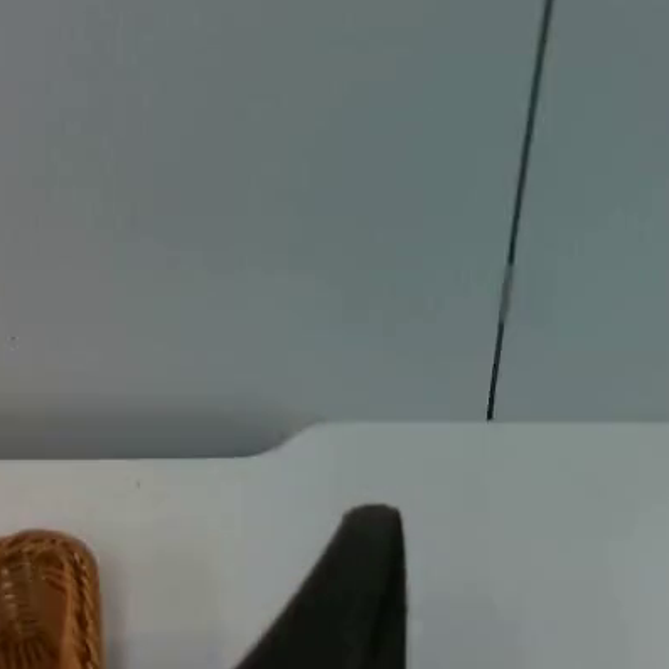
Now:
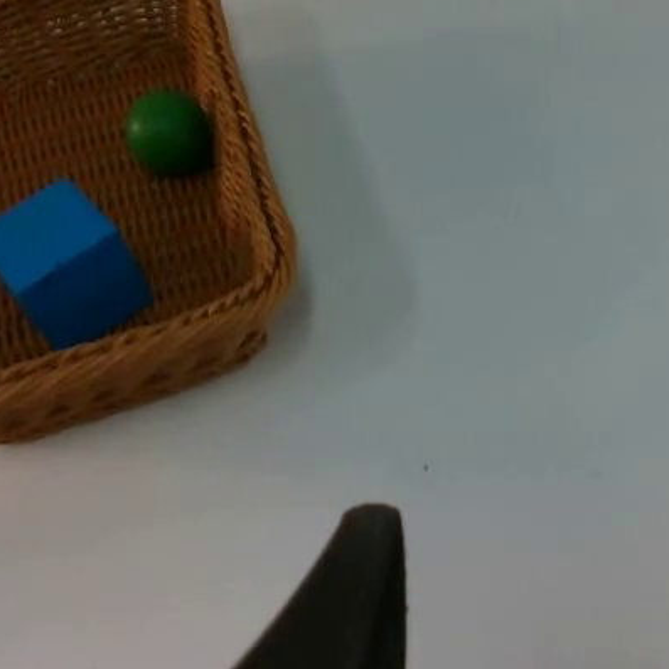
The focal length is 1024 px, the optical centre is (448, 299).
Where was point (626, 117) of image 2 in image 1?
out of view
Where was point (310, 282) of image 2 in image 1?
out of view
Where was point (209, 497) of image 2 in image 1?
out of view
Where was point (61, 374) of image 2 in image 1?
out of view
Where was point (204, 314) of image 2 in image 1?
out of view
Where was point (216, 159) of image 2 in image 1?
out of view
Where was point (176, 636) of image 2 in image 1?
out of view
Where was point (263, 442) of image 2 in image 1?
out of view
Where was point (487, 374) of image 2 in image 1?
out of view
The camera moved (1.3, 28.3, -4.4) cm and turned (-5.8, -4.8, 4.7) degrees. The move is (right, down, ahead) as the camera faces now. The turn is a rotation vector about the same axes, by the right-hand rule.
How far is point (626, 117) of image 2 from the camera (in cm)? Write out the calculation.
Same point in image 1: out of view, so can't triangulate
Depth ~ 57.0 cm
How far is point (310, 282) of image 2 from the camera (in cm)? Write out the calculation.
Same point in image 1: out of view, so can't triangulate
Depth ~ 50.9 cm
